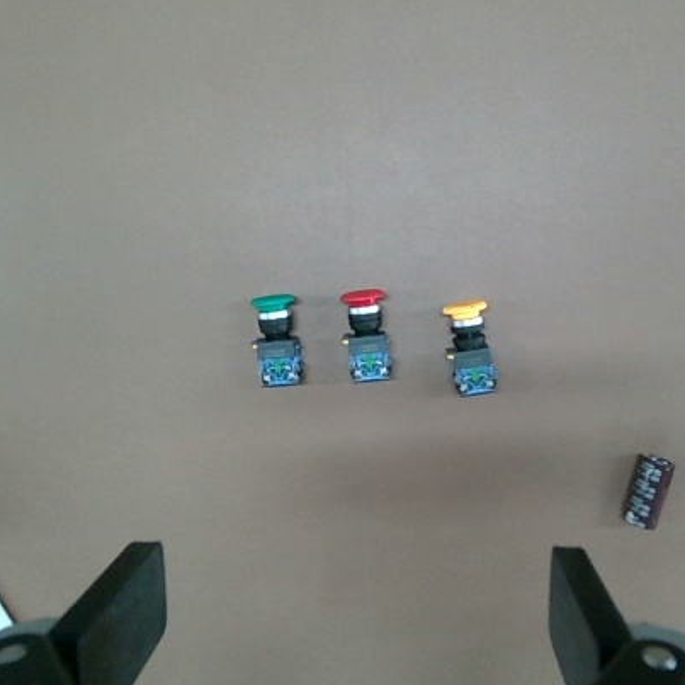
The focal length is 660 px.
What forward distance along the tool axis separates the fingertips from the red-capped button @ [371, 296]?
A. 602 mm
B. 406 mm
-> B
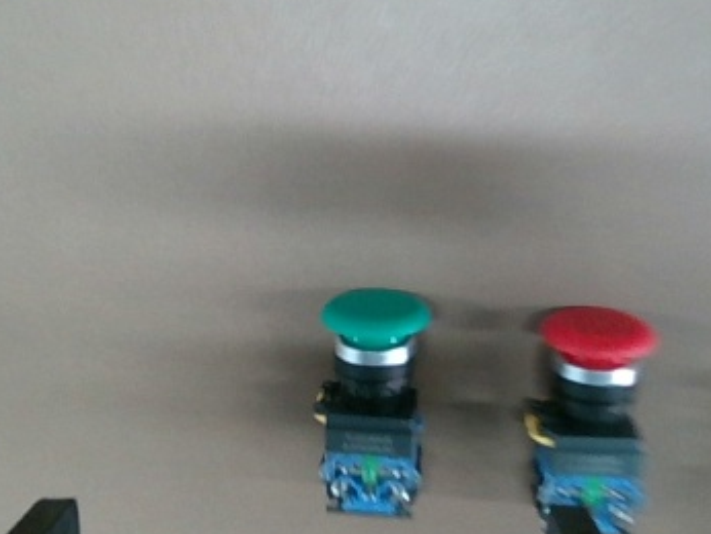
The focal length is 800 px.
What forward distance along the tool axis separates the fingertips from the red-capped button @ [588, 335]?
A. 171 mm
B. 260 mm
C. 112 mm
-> C
